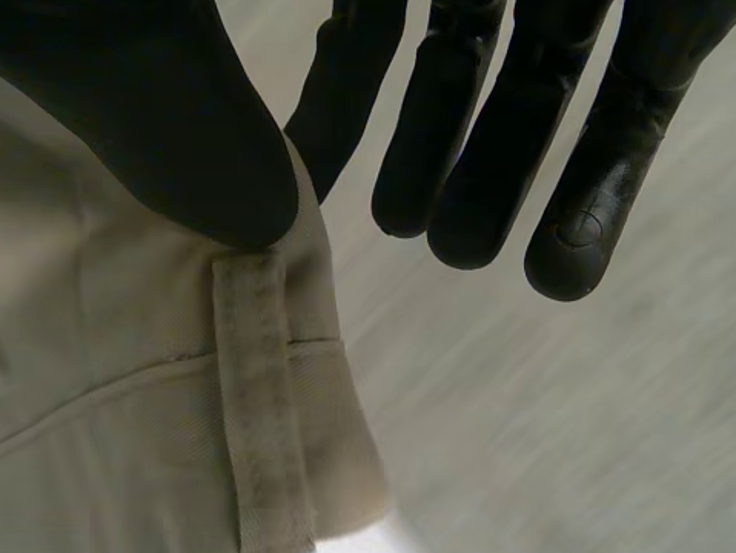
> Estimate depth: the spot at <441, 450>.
Depth: 718mm.
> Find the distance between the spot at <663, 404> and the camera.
I'd say 627mm.
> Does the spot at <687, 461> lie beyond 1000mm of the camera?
No
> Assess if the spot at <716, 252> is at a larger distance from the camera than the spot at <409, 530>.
No
